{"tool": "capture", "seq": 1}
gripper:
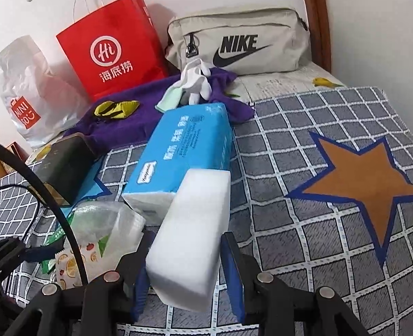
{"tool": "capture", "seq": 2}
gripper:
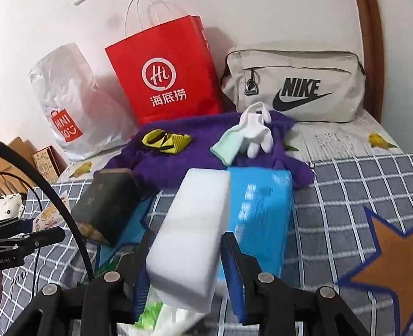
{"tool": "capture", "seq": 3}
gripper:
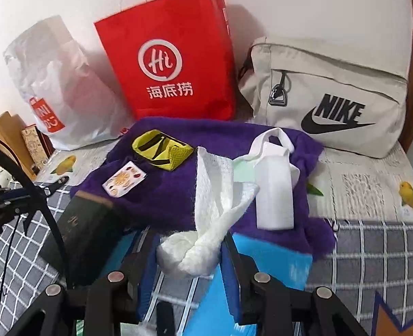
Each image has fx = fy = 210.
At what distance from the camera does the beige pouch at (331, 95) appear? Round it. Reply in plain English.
About 29 cm.

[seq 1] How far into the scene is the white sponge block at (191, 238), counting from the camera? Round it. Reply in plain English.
About 9 cm.

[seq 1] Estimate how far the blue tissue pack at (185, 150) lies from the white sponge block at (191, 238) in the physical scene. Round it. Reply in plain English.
It's about 12 cm.

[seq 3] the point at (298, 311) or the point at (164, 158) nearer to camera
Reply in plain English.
I'd say the point at (298, 311).

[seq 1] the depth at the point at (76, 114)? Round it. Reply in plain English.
About 50 cm from the camera.

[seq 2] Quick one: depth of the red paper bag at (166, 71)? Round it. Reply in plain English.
It's about 45 cm away.

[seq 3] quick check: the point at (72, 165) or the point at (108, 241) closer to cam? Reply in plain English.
The point at (108, 241), by the look of it.

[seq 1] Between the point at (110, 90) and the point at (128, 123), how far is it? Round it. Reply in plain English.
~19 cm

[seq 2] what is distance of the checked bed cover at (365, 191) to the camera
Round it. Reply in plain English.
About 25 cm.

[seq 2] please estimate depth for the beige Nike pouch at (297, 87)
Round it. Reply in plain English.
About 40 cm from the camera.

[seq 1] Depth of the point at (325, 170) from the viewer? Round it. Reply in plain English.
About 22 cm.

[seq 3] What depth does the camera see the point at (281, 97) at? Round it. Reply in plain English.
Around 33 cm.

